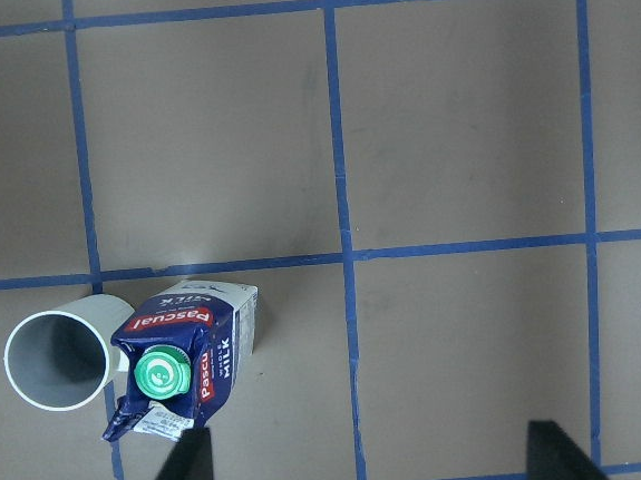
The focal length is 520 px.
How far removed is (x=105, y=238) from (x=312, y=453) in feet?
0.966

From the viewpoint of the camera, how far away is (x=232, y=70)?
19.30 inches

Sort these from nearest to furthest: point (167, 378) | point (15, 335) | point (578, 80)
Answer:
1. point (167, 378)
2. point (15, 335)
3. point (578, 80)

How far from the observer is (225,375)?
1.246 ft

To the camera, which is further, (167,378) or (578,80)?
(578,80)

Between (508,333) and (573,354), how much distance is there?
0.225 feet

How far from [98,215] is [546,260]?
435 mm

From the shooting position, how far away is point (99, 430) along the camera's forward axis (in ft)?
1.701

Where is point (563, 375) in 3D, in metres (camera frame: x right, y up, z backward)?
(0.241, -0.135, -0.509)

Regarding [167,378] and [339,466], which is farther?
[339,466]

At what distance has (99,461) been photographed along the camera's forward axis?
52.1 centimetres

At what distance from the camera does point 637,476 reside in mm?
517

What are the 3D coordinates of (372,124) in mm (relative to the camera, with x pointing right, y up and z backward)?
(50, 110, -493)

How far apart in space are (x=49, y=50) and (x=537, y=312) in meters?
0.529

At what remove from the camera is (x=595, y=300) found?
19.80 inches

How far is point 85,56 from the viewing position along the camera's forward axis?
1.609 feet

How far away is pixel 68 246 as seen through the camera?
1.655 ft

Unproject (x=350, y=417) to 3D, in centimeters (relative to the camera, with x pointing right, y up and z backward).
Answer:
(3.0, -17.7, -51.5)

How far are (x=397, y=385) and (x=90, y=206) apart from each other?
1.134 ft

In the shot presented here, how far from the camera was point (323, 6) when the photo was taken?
1.593 feet

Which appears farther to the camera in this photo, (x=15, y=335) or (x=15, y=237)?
(x=15, y=237)

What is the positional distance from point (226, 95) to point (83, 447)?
37.7 cm

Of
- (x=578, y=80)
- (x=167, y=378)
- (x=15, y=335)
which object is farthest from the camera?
(x=578, y=80)
